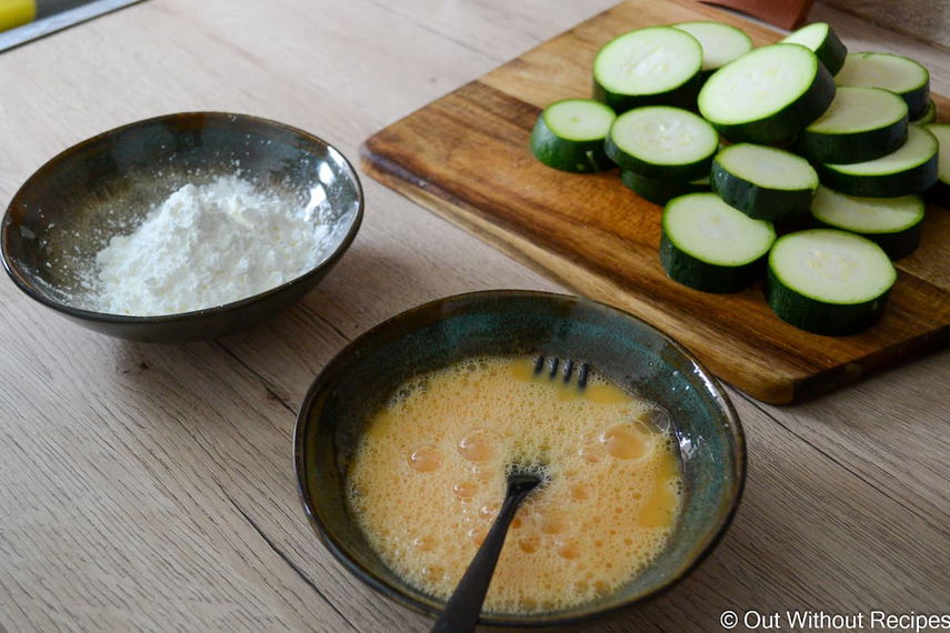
Question: So how far is the dark glazed bowl at (x=521, y=338) from the metal fork at (x=561, y=369)?
Answer: 0.8 in

Question: Estimate the physical length of the white powder at (x=207, y=250) from the picture.
Answer: 3.9 in

Question: width of the sliced zucchini pile at (x=757, y=178)?
Answer: 7.0 in

